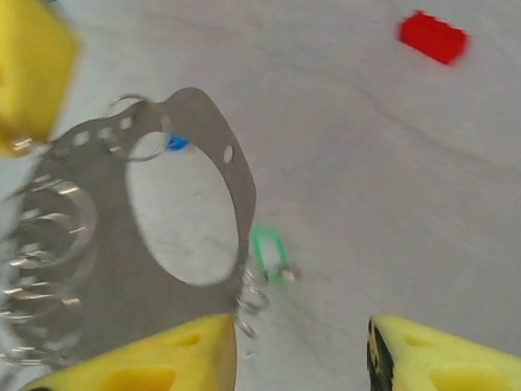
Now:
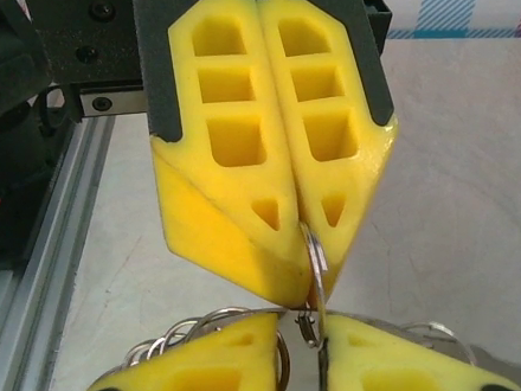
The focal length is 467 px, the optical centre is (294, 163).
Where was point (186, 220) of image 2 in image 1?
moved
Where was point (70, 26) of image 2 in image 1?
moved
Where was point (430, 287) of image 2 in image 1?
[299, 181]
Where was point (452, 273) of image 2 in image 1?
[316, 161]
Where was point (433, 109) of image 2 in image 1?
[282, 9]
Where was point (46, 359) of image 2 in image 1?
out of view
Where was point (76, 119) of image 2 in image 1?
moved
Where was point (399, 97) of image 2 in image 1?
[247, 6]
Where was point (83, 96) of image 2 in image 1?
moved
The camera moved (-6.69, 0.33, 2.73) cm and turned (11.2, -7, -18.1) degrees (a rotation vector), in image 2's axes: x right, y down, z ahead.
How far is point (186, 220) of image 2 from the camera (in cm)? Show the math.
Match in image 1: it moved, so can't triangulate
Depth: about 8.9 cm
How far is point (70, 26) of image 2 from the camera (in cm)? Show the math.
Match in image 1: it moved, so can't triangulate
Depth: about 11.8 cm
